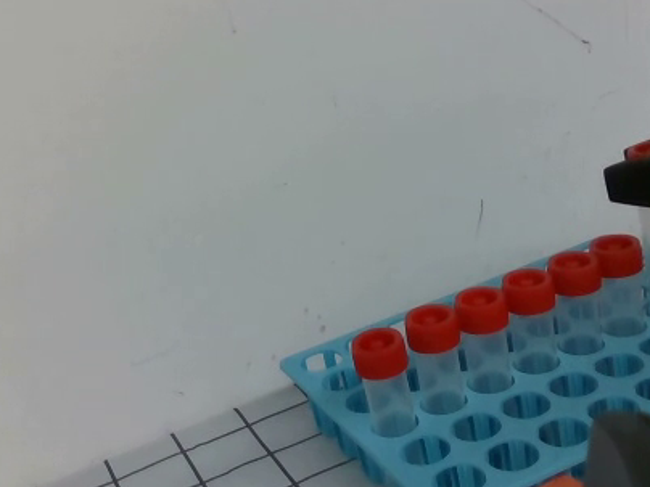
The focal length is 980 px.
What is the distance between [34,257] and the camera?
2.011 feet

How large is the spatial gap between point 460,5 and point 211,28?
7.50 inches

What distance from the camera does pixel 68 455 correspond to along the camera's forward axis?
2.168 feet

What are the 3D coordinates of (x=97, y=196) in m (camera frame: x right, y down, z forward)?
(-0.145, -0.030, 0.620)

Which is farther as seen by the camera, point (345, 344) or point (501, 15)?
point (501, 15)

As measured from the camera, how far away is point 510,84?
0.744 meters

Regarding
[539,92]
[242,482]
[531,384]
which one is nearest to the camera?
[531,384]

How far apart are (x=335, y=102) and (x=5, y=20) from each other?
227 millimetres

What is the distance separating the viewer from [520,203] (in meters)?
0.780

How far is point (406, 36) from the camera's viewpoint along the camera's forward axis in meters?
0.691

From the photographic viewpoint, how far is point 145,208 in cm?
63.8

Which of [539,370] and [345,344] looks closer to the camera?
[539,370]

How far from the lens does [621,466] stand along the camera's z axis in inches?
3.94

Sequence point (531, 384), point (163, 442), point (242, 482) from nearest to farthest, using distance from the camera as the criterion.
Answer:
point (531, 384)
point (242, 482)
point (163, 442)

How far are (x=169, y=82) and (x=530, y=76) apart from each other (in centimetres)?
28.6

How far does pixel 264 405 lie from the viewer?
2.313 feet

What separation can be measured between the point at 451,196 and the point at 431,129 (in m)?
0.057

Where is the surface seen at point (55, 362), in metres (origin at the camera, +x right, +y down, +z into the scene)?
(-0.177, 0.078, 0.639)

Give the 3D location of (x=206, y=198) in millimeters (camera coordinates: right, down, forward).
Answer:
(-80, -30, 656)

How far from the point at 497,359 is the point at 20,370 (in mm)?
303

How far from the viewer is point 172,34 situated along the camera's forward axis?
61.4 centimetres

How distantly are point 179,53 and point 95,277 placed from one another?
155mm

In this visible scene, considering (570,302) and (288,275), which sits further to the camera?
(288,275)
